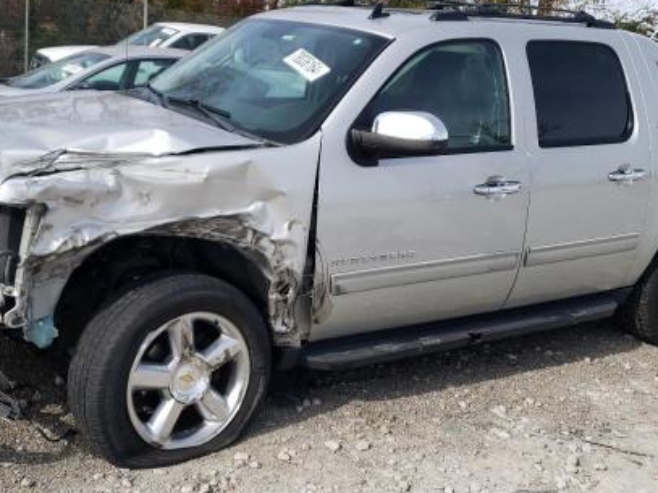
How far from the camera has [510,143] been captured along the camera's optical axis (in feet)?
14.7

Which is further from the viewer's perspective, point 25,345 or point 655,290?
point 655,290

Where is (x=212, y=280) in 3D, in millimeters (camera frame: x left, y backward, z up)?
(469, -3658, -137)

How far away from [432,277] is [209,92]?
1370 millimetres

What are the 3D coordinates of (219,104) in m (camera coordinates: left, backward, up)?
(0.51, -4.19, 0.66)

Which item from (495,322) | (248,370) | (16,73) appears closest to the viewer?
(248,370)

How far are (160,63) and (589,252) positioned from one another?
5.99 meters

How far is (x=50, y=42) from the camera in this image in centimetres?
2038

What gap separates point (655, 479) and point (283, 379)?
1.79m

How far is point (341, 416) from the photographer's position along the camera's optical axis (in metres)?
4.33

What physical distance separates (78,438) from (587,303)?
2.93 m

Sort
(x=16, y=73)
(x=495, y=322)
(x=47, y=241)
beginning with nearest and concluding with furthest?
(x=47, y=241), (x=495, y=322), (x=16, y=73)

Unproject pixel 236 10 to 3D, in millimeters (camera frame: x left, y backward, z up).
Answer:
(2822, -27738, 7222)

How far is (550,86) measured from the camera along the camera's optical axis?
15.5ft

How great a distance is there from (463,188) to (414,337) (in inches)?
29.7

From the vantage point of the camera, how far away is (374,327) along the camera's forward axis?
4.28 metres

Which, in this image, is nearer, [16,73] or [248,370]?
[248,370]

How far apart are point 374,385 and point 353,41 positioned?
1.74 meters

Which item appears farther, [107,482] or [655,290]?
[655,290]

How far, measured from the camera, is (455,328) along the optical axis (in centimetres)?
459

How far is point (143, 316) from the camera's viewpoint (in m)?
3.43

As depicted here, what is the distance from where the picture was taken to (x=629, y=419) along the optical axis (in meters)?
4.69

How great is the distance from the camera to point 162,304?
3.48m
